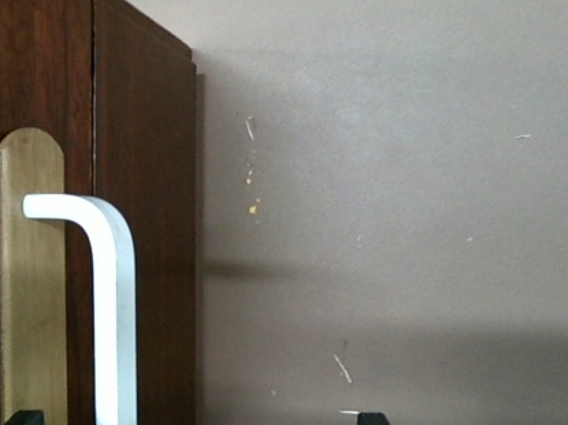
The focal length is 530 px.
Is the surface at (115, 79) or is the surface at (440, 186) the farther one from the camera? The surface at (440, 186)
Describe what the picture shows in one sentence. A dark brown wooden piece of furniture with a pale bent handle on a brass-coloured plate stands at the left, in front of a grey wall with scuffs and small spots.
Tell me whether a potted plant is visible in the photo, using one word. No
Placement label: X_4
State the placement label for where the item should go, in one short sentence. The placement label is X_4.
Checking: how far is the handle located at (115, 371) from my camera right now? 5.9 in
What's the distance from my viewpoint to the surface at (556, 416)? 10.4 in
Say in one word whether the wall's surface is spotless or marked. Marked
